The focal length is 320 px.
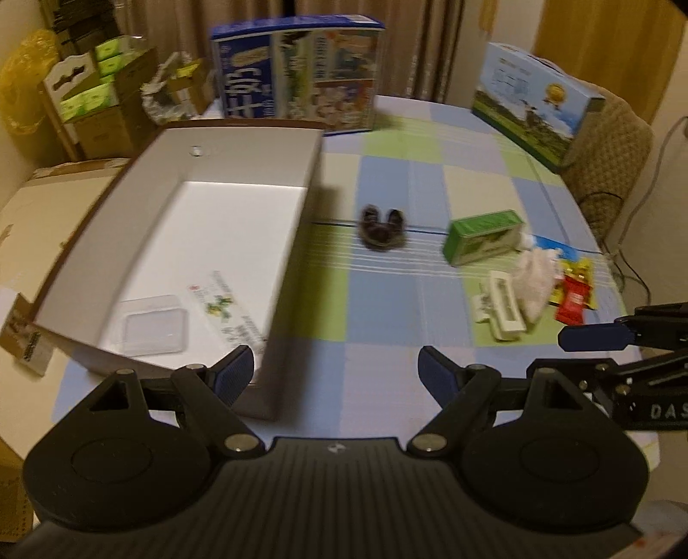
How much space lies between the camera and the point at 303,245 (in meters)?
0.315

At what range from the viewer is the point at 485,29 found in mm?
747

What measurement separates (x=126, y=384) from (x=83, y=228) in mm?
282

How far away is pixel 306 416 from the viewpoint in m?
0.267

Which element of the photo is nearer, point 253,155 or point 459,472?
point 459,472

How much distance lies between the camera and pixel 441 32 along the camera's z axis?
105.8 cm

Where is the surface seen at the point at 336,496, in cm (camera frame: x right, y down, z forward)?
(0.0, 3.9, 4.5)

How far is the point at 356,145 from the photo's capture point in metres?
0.530

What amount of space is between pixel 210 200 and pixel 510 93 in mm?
628

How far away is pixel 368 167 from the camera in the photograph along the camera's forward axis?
49.3 centimetres

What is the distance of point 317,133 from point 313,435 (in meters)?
0.340

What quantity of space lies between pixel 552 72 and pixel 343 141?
1.502ft

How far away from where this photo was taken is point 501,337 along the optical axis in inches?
12.32

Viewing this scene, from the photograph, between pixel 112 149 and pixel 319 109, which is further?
pixel 112 149

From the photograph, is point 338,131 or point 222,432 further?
point 338,131

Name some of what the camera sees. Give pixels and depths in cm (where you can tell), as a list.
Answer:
- clear plastic case (153, 329)
- long white carton (226, 312): 30.0 cm
- white clip (503, 305): 32.0 cm
- red packet (574, 301): 32.6 cm
- pale pouch (535, 282): 29.7 cm
- brown box (250, 159): 41.8 cm

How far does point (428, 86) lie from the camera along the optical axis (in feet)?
4.201

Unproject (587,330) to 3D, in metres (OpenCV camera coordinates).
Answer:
(0.180, 0.042, 0.175)
